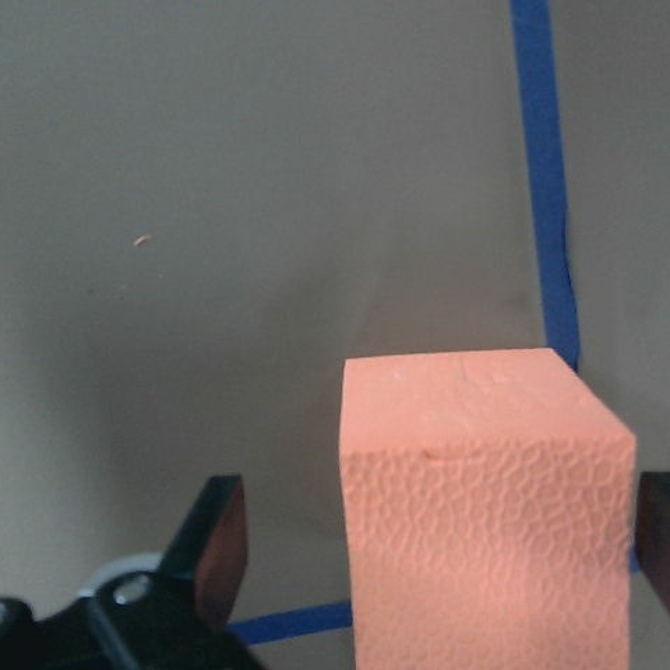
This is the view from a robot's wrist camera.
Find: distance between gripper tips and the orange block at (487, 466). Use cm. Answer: 3.3 centimeters
